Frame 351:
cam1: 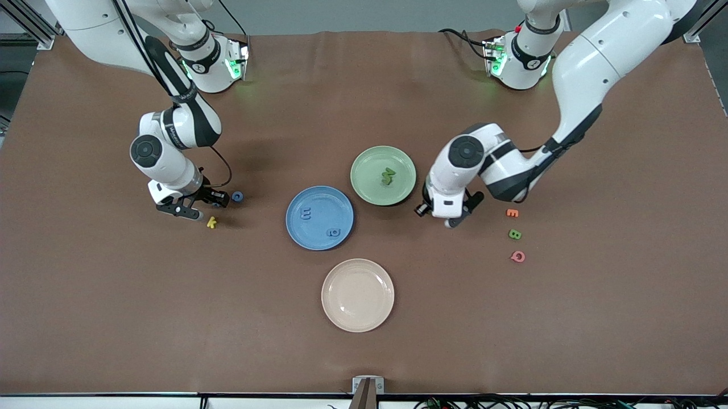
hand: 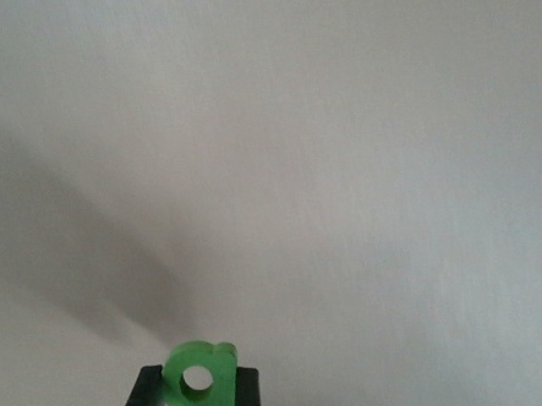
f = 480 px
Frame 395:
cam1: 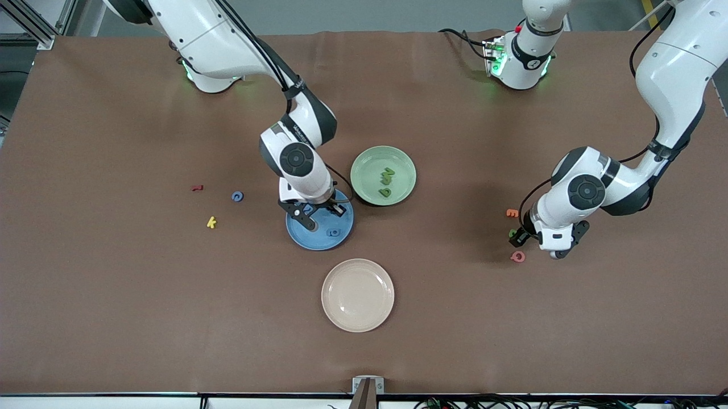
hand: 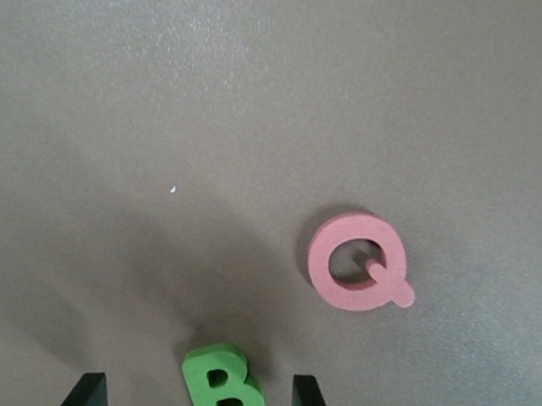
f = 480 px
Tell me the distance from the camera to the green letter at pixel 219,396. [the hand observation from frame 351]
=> The green letter at pixel 219,396 sits about 5.8 inches away.
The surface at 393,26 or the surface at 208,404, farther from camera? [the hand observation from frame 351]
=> The surface at 393,26, by depth.
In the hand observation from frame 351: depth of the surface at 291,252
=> 7.6 inches from the camera.
